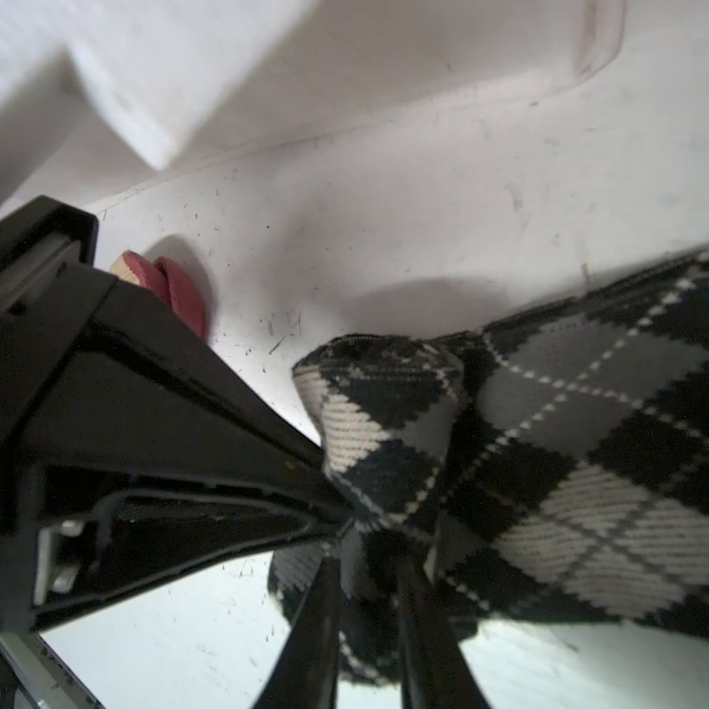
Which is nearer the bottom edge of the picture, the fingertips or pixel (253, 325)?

the fingertips

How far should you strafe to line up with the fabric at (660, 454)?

right by 65 millimetres

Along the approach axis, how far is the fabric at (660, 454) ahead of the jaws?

5 millimetres

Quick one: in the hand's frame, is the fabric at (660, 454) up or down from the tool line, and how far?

up by 29 millimetres

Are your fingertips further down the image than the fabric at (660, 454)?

yes

